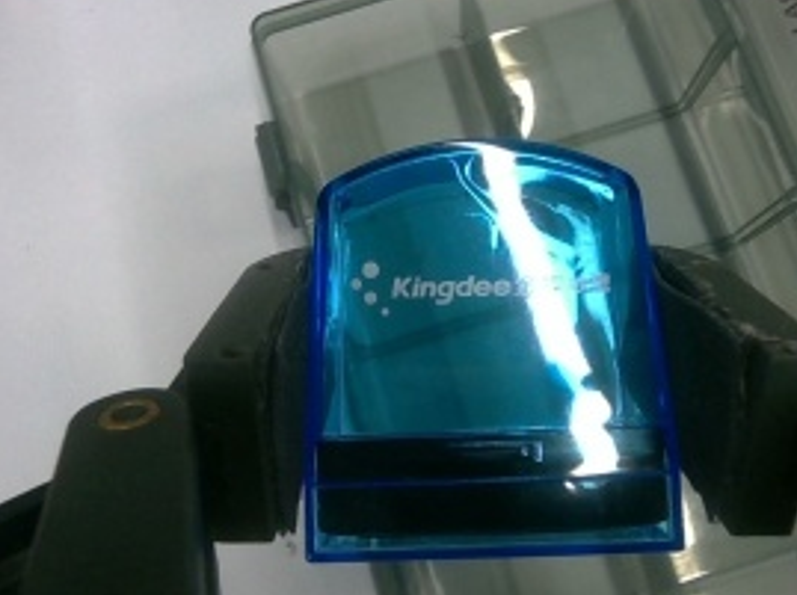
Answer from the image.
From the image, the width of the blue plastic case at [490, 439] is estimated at 48 mm.
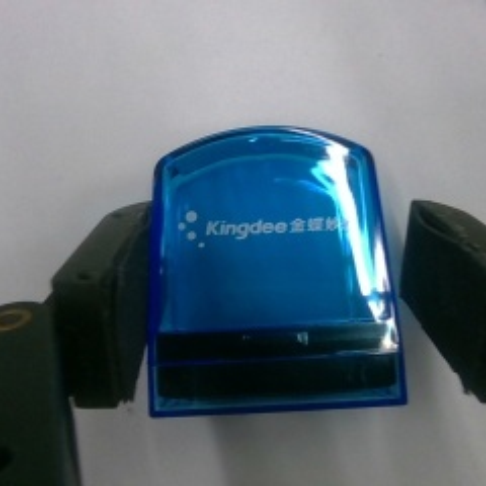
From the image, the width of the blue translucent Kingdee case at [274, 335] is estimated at 45 mm.
